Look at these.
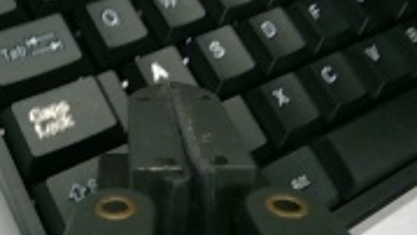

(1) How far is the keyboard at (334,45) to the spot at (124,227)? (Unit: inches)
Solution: 4.3
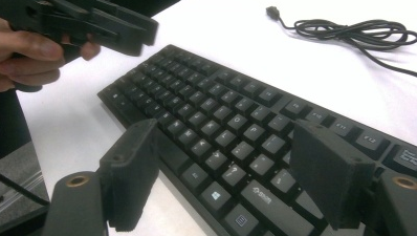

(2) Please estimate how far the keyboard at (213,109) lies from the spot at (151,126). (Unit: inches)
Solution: 5.1
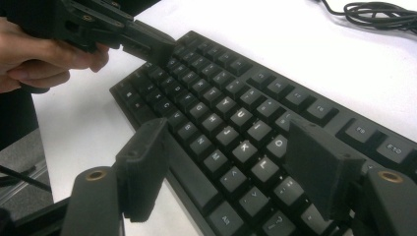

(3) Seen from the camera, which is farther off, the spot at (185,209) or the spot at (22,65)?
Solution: spot at (22,65)
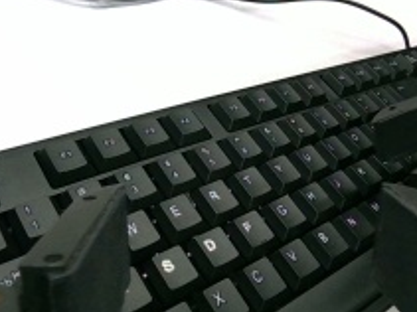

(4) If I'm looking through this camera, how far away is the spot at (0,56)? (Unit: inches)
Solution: 9.0
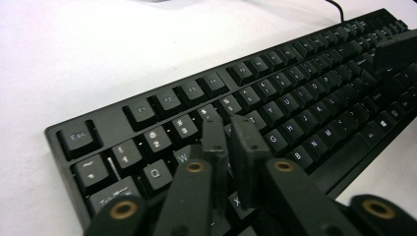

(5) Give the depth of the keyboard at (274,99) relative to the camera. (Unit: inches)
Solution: 6.8
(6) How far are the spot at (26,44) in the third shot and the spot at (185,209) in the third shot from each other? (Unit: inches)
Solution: 7.2
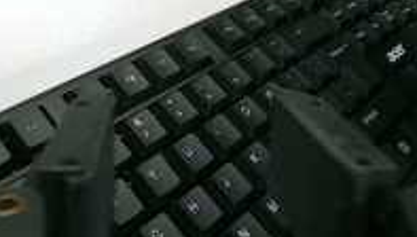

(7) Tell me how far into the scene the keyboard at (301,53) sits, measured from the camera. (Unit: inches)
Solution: 9.8
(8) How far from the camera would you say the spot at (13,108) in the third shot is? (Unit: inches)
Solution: 41.9
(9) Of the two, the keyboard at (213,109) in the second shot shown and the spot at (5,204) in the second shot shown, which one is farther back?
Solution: spot at (5,204) in the second shot shown
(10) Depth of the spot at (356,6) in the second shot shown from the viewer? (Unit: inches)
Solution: 12.7
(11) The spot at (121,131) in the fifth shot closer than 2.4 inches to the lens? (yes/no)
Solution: No.
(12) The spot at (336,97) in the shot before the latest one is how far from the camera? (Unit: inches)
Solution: 7.3
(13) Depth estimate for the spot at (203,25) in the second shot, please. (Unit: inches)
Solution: 15.8
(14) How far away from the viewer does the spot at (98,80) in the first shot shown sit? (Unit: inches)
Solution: 4.8
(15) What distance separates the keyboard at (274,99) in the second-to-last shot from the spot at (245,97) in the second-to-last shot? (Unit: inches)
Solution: 1.2
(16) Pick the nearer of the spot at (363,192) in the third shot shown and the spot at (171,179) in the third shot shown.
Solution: spot at (363,192) in the third shot shown
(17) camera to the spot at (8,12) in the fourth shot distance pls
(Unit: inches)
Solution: 10.1
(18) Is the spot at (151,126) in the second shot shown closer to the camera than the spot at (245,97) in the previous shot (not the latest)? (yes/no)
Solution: Yes.
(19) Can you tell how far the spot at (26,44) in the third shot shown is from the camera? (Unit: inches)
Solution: 6.7
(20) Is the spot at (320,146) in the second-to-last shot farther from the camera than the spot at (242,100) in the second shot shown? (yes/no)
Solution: No.
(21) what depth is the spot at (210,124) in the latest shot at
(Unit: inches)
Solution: 7.8
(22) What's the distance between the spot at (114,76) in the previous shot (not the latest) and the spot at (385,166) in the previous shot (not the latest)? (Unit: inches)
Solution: 9.7
